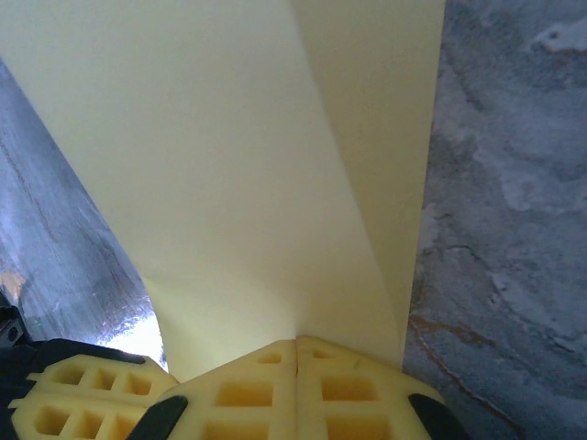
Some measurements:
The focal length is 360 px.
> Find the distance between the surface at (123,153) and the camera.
129 millimetres
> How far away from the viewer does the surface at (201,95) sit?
92 millimetres
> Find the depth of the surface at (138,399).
134 millimetres
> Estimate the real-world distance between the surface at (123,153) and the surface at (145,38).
44 millimetres
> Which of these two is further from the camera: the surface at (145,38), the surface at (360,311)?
the surface at (145,38)
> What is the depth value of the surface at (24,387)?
125 millimetres
